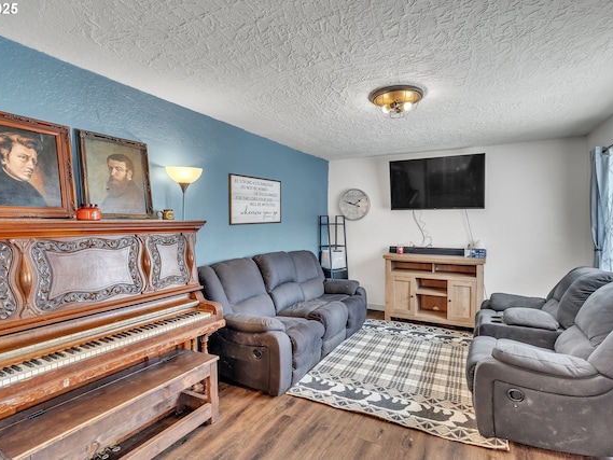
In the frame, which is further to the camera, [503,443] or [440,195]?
[440,195]

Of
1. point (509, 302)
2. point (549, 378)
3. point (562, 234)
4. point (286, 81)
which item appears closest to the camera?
point (549, 378)

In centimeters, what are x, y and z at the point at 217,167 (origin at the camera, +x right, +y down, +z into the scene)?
(-87, -61, 320)

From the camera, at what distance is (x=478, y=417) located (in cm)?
197

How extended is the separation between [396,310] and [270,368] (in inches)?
95.3

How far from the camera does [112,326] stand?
1.83m

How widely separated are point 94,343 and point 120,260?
48 cm

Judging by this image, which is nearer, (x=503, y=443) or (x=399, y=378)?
(x=503, y=443)

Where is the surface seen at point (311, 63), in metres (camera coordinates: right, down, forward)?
(0.03, -1.01, 1.98)

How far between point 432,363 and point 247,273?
6.45 ft

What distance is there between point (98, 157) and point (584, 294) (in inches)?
144

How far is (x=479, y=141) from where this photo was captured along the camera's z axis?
13.0 ft

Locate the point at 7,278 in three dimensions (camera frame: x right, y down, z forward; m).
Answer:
(-1.35, 0.22, 1.51)

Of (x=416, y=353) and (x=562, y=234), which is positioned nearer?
(x=416, y=353)

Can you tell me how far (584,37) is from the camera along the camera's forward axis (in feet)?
5.50

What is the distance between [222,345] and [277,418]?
753mm

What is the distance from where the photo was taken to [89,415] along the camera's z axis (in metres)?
1.54

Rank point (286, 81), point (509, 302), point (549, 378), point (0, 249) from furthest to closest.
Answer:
point (509, 302)
point (286, 81)
point (549, 378)
point (0, 249)

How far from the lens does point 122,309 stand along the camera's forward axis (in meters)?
1.93

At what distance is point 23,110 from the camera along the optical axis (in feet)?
6.07

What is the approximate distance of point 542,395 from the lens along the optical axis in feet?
5.96

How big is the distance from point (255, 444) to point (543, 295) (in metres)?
3.87

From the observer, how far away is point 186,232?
239 cm
